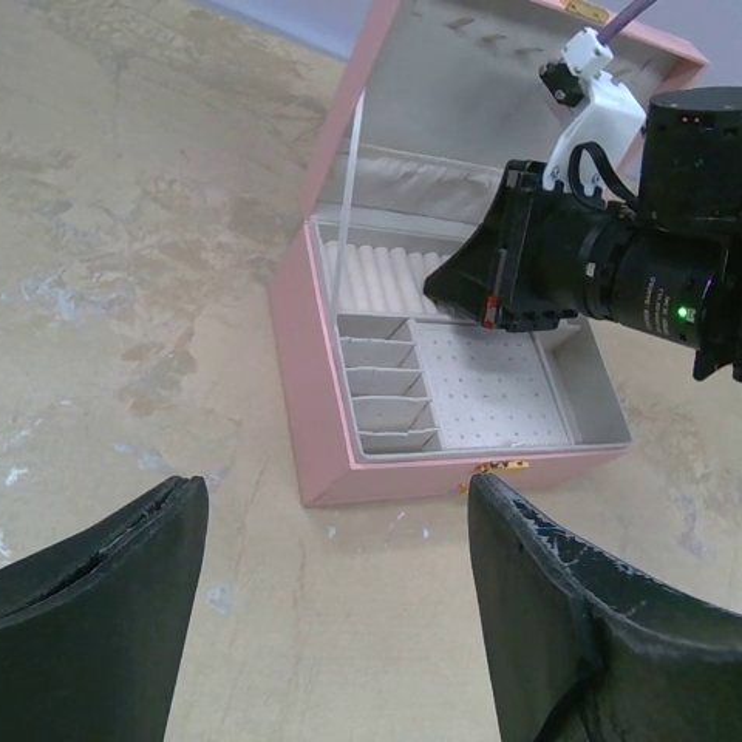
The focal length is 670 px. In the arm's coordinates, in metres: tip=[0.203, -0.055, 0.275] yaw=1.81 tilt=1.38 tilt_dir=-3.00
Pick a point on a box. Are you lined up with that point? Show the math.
Box: at (387, 472)
Going straight down, the gripper lands at: (142, 650)
Offset right in the picture ≈ 0.114 m
Offset up in the picture ≈ 0.097 m
Picture right, in the arm's axes = (cos(yaw), sin(yaw)) = (cos(1.81), sin(1.81)) = (-0.237, 0.972)
Picture up, in the arm's axes = (-sin(yaw), cos(yaw)) = (-0.972, -0.237)
Move = offset right * picture right + offset up * picture up = 0.114 * (-0.237, 0.972) + 0.097 * (-0.972, -0.237) = (-0.121, 0.088) m
Goal = tip + move = (0.203, -0.055) + (-0.121, 0.088) = (0.082, 0.033) m
Distance to move = sqrt((-0.121)^2 + 0.088^2) = 0.150 m
Lined up (within 0.02 m)? 0.150 >= 0.02, so no
